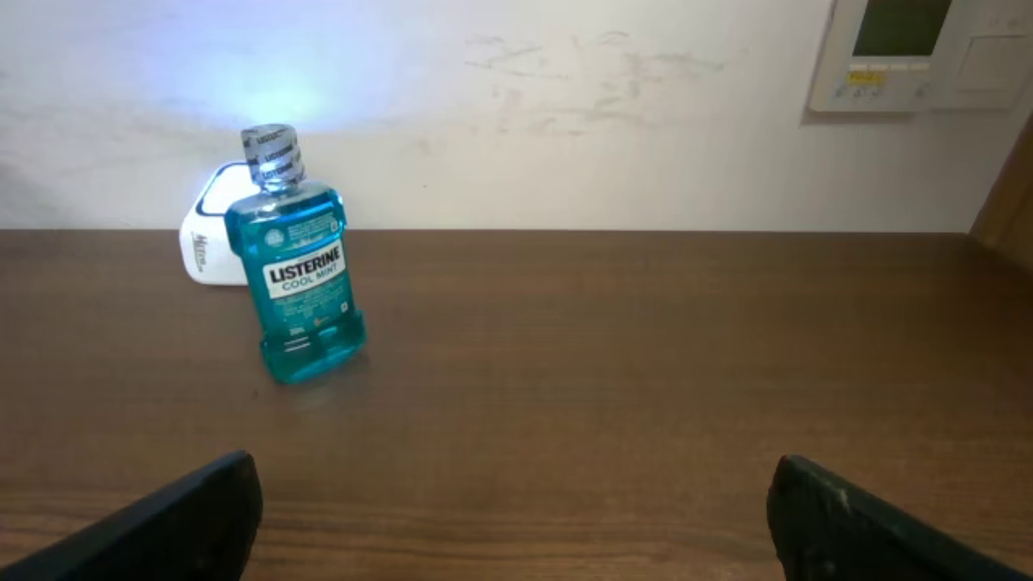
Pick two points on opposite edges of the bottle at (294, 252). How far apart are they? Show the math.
True size ≈ 17.4 cm
Endpoints: (258, 126), (328, 369)
Size in the image = √((328 - 258)² + (369 - 126)²) = 253 px
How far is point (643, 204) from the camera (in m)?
0.654
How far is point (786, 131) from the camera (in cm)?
61.3
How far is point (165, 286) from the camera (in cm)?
51.4
